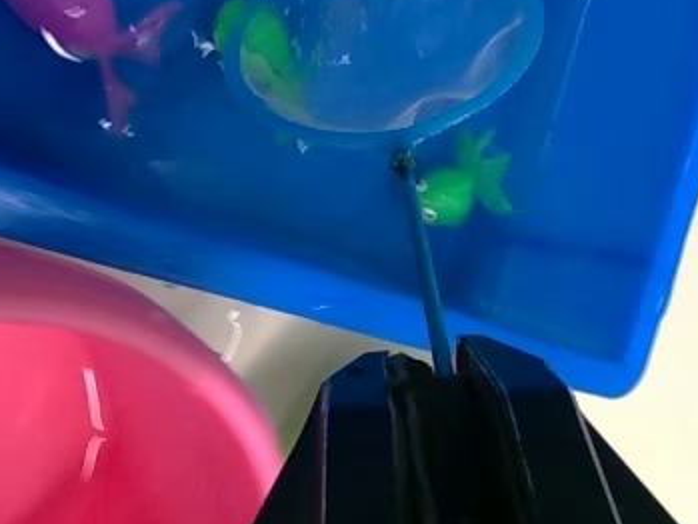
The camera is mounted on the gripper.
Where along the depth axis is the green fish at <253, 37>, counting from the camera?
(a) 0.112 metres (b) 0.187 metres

(b) 0.187 metres

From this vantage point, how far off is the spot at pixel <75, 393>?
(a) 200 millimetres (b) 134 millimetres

(a) 200 millimetres

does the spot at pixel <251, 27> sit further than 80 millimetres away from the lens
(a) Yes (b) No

(a) Yes

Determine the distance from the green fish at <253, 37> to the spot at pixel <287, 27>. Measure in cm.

0.8 centimetres.

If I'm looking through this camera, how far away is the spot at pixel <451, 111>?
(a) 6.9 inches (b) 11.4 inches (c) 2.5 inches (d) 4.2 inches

(a) 6.9 inches

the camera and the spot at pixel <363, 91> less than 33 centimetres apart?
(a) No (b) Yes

(b) Yes

